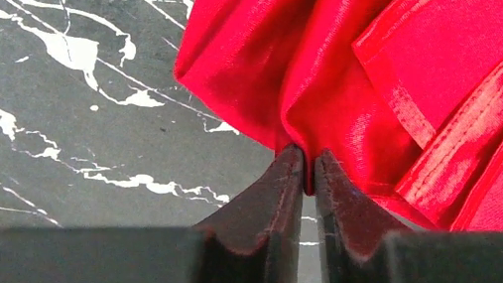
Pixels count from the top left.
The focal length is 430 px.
How far to go forward till I'm level with the napkin seen at x=496, y=39 in cm? Number only.
3.5
Relative to the TCP, is the napkin seen at x=496, y=39 off to the right? Answer yes or no.
yes
